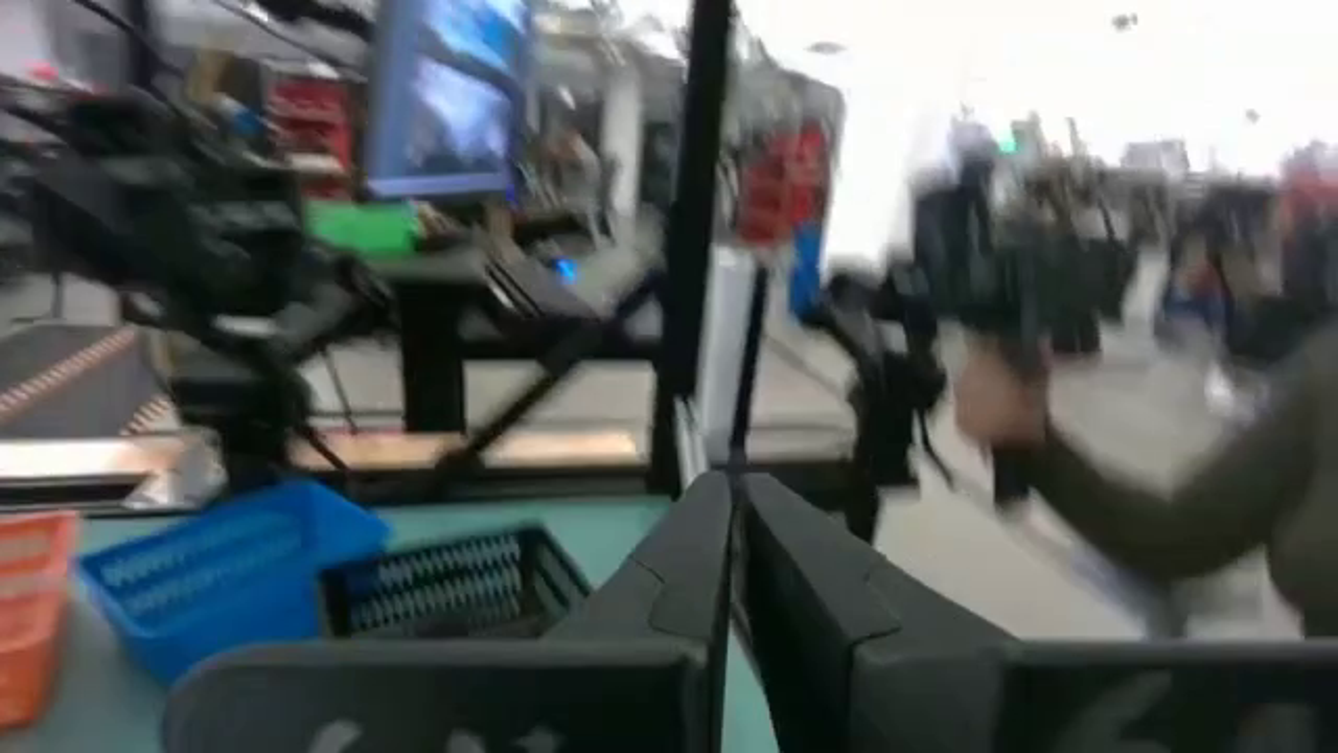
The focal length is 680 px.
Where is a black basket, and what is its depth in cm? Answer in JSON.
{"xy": [494, 584], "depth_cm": 48.1}
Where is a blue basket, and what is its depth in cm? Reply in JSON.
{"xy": [201, 588], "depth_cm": 47.0}
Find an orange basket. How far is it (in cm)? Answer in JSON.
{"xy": [34, 534], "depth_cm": 44.5}
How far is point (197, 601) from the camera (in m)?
0.46
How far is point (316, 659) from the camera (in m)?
0.03
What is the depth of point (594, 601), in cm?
6.5
